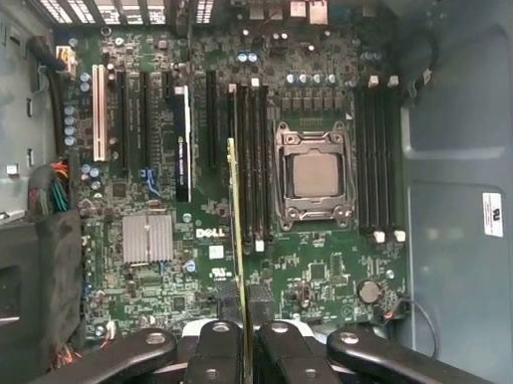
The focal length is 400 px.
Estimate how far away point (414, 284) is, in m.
0.375
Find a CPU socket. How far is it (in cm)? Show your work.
Pixel: (315, 175)
Opposite edges: (311, 131), (317, 219)
Apparent size = √((317 - 311)² + (219 - 131)²) = 88 px
Real size ≈ 8.3 cm
Depth = focal length · real size / apparent size = 400 · 8.3 / 88 = 37.7 cm
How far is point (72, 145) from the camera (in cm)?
35.5
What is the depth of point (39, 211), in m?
0.286
